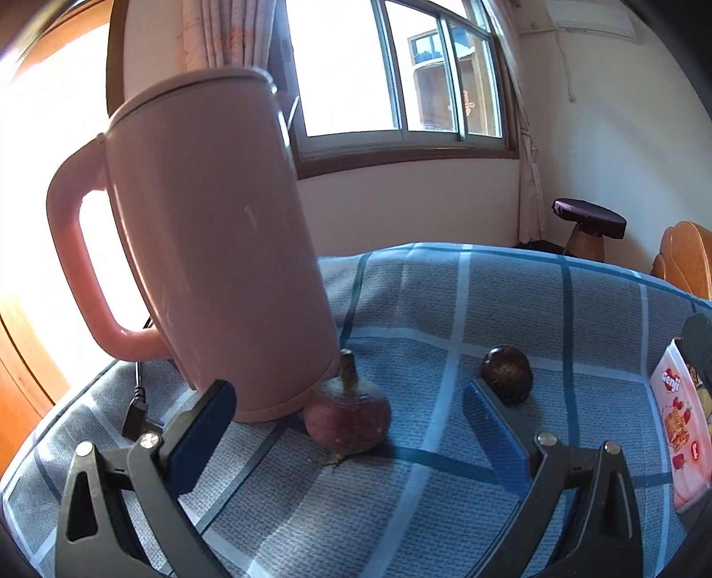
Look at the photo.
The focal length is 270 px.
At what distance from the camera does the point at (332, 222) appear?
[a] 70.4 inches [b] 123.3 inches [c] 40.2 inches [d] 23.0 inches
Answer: c
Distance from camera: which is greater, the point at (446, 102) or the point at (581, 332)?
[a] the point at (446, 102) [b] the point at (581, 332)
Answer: a
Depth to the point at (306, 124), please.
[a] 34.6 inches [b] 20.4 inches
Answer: a
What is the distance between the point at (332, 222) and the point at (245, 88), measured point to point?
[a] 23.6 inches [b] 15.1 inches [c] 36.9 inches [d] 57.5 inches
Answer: c
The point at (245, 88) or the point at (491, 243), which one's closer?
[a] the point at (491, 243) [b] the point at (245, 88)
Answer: b
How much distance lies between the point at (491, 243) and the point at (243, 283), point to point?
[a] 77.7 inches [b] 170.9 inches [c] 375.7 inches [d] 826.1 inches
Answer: a
